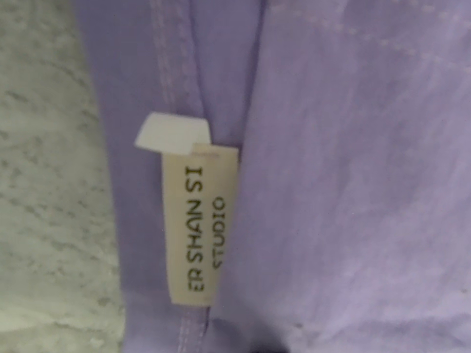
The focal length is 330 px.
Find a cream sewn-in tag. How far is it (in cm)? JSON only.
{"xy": [200, 177], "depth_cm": 7.6}
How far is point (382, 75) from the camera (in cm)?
6.6
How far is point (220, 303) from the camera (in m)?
0.090
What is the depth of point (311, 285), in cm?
8.7
